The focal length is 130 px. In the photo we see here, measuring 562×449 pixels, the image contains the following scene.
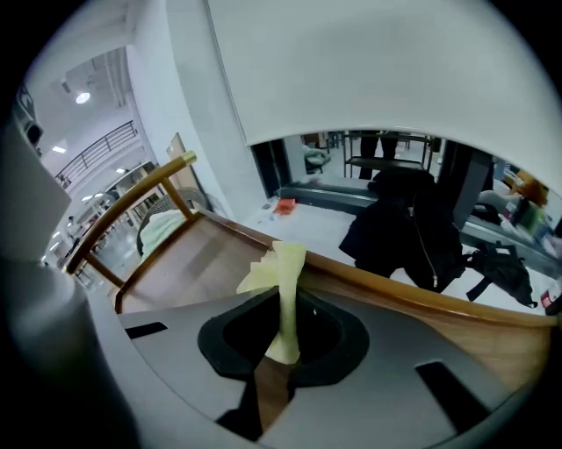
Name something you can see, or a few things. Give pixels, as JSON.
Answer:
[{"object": "small pale yellow cloth", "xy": [279, 268]}]

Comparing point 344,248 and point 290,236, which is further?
point 290,236

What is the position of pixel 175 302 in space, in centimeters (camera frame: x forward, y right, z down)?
(12.7, -14.4, 10.2)

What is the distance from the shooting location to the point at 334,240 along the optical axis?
19.52 inches

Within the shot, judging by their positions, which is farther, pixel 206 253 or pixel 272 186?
pixel 272 186

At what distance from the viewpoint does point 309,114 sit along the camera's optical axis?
0.349 meters

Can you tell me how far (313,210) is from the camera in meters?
0.674

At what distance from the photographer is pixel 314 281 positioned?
0.111 metres

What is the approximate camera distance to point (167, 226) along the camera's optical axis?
56.3 cm

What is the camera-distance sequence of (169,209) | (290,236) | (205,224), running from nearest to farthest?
(205,224), (290,236), (169,209)

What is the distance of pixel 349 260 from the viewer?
412 mm

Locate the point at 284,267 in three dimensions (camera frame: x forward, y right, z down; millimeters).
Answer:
(114, -2, 39)

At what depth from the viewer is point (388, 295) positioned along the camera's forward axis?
0.255 ft

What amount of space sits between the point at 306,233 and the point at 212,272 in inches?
17.74

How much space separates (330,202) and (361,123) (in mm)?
387

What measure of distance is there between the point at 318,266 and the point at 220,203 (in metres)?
0.742

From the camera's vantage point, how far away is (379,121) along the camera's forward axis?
24.8cm

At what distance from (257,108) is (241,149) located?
0.730 feet
